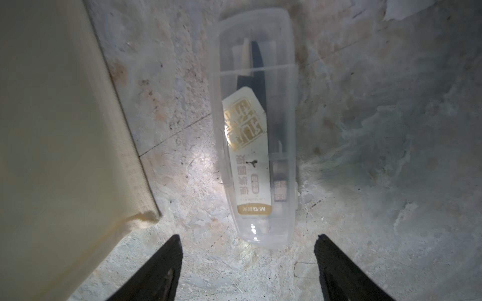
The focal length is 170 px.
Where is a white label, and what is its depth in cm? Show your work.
Pixel: (245, 114)
Opposite edges: (242, 87), (252, 214)
Apparent size = √((252 - 242)² + (214 - 87)²) = 127 px
Real size ≈ 7.3 cm
Depth = focal length × real size / apparent size = 170 × 7.3 / 127 = 9.8 cm
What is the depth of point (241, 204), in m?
0.108
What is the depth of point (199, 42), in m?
0.096
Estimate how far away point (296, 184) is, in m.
0.115
